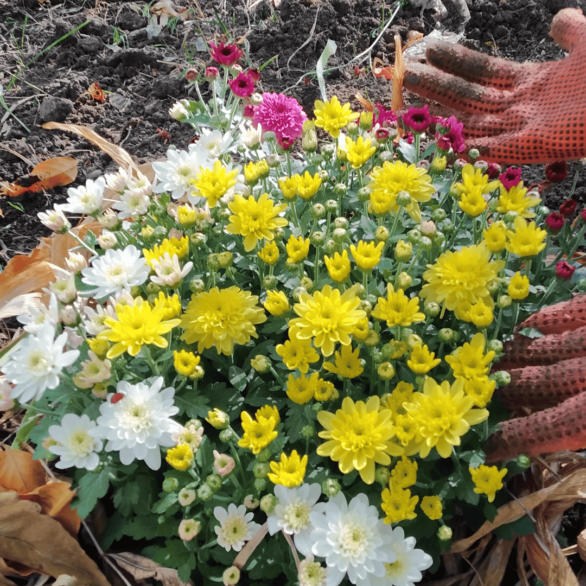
**Question:** Is the spot at (509, 117) less than 200 centimeters from the camera? (yes/no)
**Answer:** Yes

**Question:** Distance between the orange gardening glove located at (573, 93) and the yellow chrysanthemum flower located at (358, 437) please
Roughly is fine.
**Answer:** Approx. 34 centimeters

**Question:** Need the farther of the white chrysanthemum flower located at (139, 421) and the spot at (534, 348) from the camera.
**Answer:** The spot at (534, 348)

**Question:** Does the gap between the lens and the orange gardening glove located at (573, 93) exceed 130 centimeters? (yes/no)
**Answer:** No

**Question:** Depth reading at the yellow chrysanthemum flower located at (358, 437)? Roughly is fine.
**Answer:** Approx. 40 centimeters

**Question:** Tell me the distance from the viewpoint to the spot at (224, 22). Roughly is fine.
**Answer:** Approx. 86 centimeters

**Question:** Quick sanity check: the spot at (61, 25) more than 60 centimeters out from the camera? (yes/no)
**Answer:** Yes

